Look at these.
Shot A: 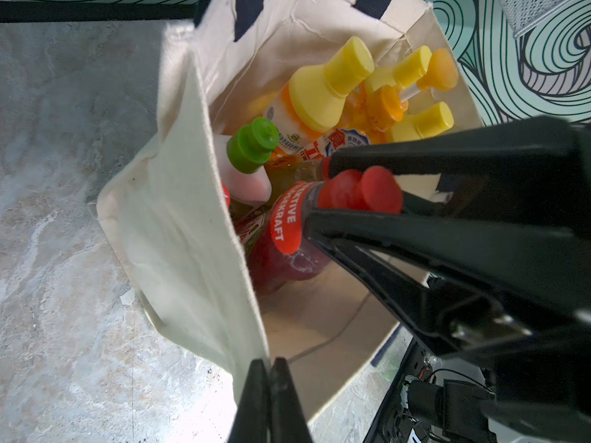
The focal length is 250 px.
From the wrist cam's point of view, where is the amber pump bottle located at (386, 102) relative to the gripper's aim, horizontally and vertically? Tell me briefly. About 117 mm to the right and 79 mm up.
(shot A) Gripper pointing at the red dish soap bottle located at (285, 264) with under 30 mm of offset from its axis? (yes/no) yes
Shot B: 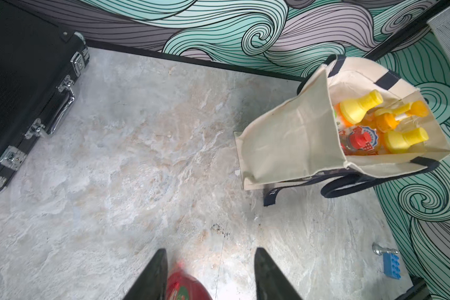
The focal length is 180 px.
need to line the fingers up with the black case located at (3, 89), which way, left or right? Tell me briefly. From what I can see, left.
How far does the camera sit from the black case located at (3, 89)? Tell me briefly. Estimated at 271 mm.
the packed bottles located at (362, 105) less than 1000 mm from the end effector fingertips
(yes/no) yes
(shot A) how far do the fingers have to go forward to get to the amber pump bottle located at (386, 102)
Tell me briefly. Looks like 200 mm.
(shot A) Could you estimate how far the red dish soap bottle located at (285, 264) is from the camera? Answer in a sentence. It's 169 mm away.
